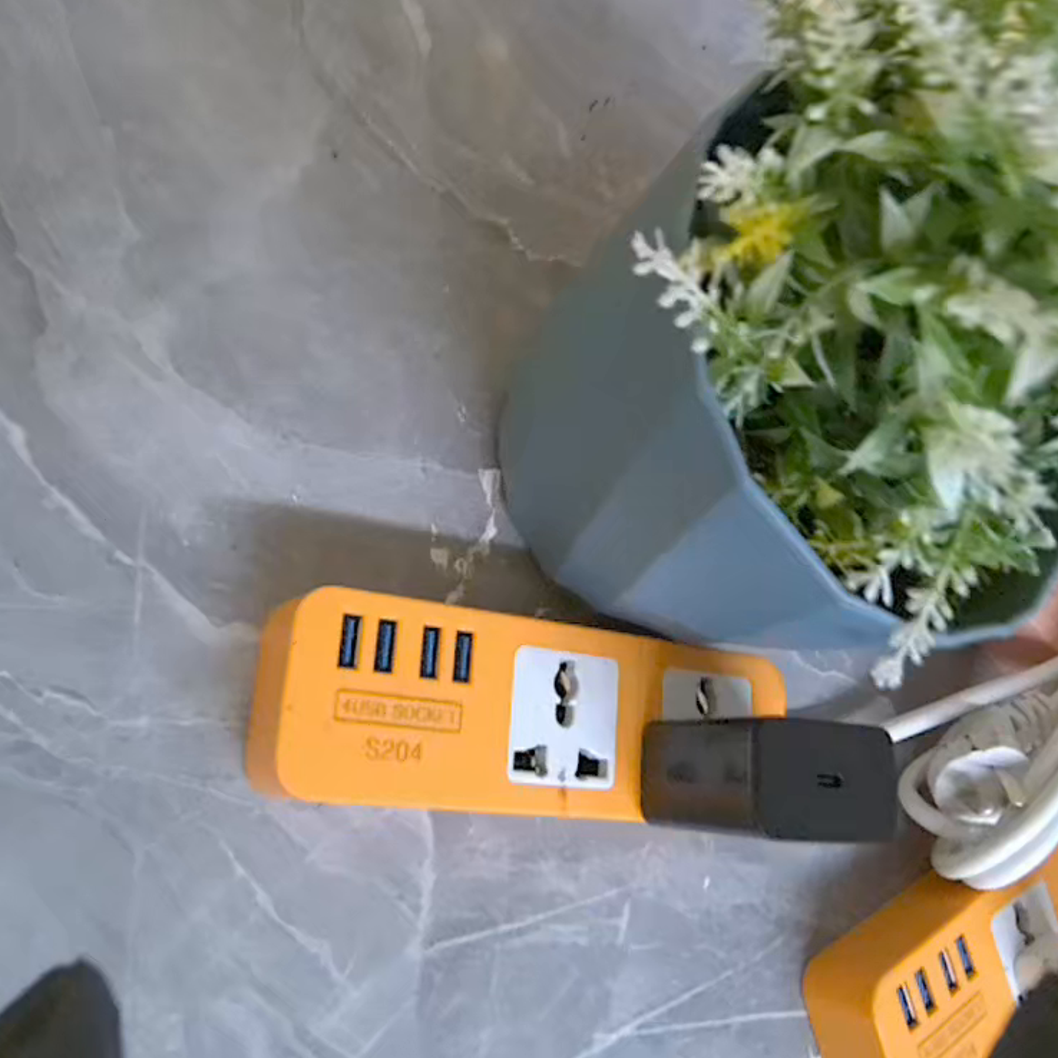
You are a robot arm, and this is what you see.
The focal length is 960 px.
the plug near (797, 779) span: 65 mm.
